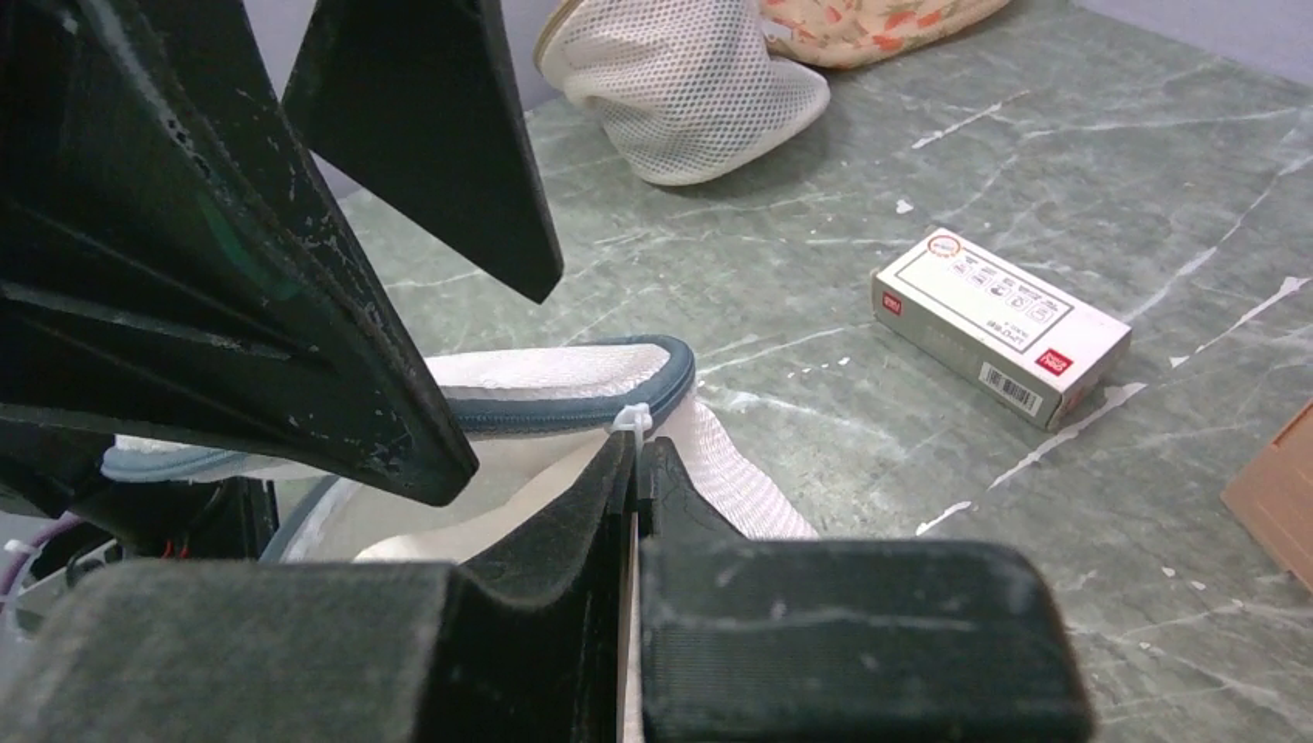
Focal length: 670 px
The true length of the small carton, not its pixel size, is 115 mm.
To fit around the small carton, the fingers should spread 62 mm.
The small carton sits 331 mm from the camera.
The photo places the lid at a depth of 154 mm.
